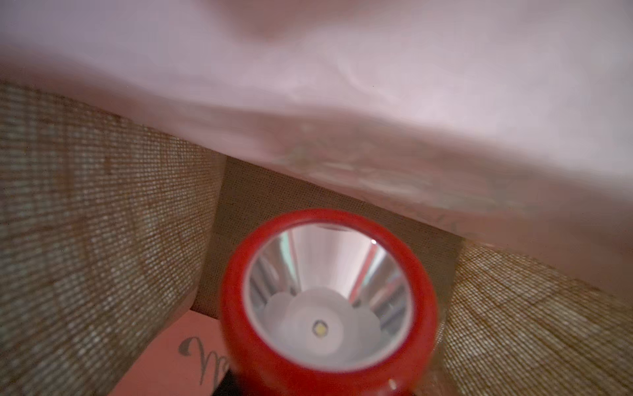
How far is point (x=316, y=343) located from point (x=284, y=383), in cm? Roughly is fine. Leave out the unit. 2
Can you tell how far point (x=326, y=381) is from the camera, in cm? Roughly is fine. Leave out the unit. 6
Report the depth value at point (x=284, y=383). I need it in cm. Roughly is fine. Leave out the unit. 6
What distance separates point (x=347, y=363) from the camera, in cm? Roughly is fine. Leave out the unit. 7
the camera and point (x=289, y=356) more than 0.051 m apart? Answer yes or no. yes
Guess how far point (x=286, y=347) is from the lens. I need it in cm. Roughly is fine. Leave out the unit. 8
